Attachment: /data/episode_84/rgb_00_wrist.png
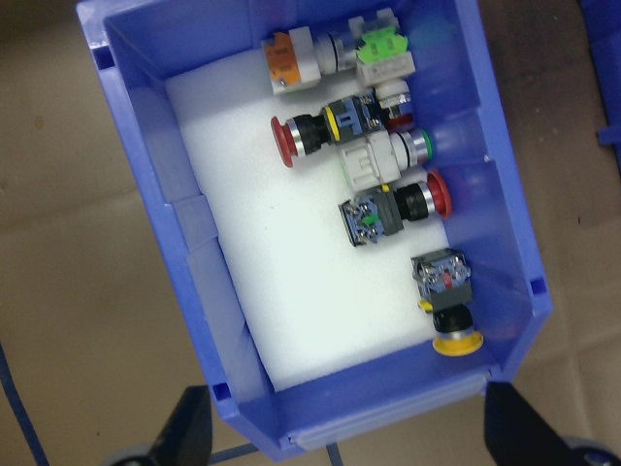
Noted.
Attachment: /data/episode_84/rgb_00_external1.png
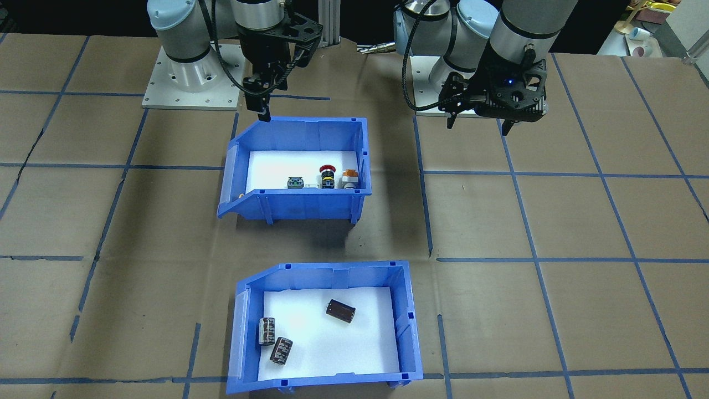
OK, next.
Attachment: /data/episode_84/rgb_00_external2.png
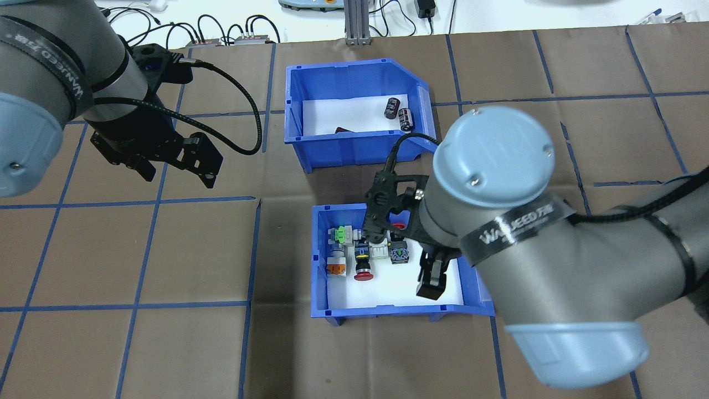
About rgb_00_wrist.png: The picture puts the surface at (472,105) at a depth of 25.4 centimetres.
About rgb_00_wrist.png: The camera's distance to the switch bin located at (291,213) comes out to 36.2 centimetres.
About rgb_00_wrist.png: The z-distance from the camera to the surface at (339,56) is 31.3 centimetres.
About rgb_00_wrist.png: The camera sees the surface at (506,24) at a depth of 37.5 centimetres.
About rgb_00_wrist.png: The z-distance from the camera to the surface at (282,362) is 38.2 centimetres.
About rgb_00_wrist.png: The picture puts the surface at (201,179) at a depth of 35.3 centimetres.
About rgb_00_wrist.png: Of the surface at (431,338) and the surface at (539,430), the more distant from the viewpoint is the surface at (431,338).
